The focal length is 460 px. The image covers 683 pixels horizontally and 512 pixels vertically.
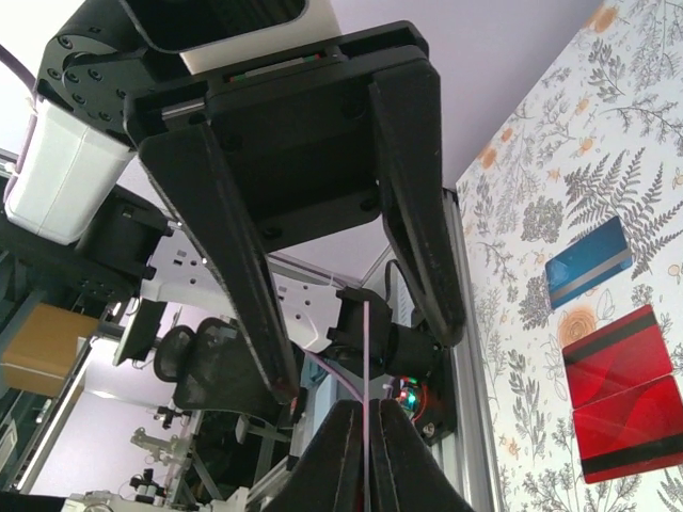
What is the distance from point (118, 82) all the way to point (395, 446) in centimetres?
22.2

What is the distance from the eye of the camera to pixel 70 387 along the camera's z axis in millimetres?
3480

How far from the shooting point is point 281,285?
0.481m

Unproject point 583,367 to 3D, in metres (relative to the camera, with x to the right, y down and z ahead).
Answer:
(0.193, 0.089, 0.354)

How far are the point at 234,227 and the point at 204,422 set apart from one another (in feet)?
10.501

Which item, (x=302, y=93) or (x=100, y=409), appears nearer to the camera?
(x=302, y=93)

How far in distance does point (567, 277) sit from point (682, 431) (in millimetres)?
164

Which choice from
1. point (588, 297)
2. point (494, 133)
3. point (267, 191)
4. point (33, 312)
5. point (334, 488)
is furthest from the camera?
point (33, 312)

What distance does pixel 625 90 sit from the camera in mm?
418

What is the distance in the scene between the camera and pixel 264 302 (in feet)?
0.385

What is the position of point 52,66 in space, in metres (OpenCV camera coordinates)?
(-0.143, -0.094, 0.233)

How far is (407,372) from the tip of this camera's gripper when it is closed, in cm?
45.4

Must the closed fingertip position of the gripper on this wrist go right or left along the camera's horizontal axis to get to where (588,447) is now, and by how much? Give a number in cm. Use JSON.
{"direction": "right", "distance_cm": 17.5}

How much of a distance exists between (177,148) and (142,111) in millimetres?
29

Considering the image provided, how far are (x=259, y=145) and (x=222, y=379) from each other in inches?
82.18

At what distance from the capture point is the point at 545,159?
1.638 feet

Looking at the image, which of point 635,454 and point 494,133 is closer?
point 635,454

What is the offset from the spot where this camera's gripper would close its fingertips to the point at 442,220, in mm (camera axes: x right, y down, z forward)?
(21, -44, 27)

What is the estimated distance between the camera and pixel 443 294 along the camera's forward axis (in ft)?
0.383

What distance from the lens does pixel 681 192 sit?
32.6 cm

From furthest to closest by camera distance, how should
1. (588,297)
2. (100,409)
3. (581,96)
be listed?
(100,409) → (581,96) → (588,297)

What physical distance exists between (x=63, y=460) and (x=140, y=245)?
3549 mm

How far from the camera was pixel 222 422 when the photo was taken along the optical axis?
2.978m

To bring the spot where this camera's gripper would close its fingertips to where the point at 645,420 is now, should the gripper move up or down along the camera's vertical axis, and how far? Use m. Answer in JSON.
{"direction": "down", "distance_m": 0.075}

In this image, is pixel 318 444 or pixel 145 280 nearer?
pixel 318 444

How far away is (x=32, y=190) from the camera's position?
0.339m

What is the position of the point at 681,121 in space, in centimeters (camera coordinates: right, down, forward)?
(26.8, -10.7, 34.6)
